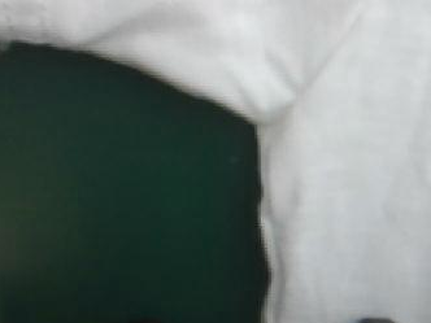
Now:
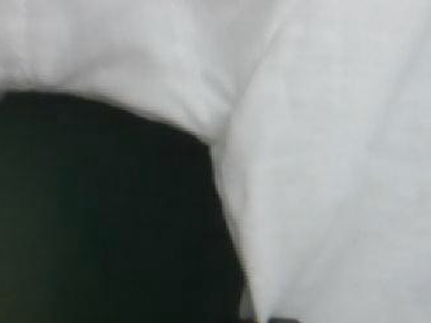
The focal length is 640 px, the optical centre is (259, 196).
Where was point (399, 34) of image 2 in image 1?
out of view
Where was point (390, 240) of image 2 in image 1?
out of view
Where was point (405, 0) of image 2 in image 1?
out of view
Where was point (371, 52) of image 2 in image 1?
out of view
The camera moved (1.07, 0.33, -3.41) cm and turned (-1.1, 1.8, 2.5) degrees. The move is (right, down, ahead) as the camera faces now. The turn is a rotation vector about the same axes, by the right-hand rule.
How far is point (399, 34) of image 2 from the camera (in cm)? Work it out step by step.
Same point in image 1: out of view, so can't triangulate
Depth by eye ≈ 14.9 cm
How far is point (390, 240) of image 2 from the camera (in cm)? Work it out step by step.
Same point in image 1: out of view, so can't triangulate
Depth by eye ≈ 15.6 cm
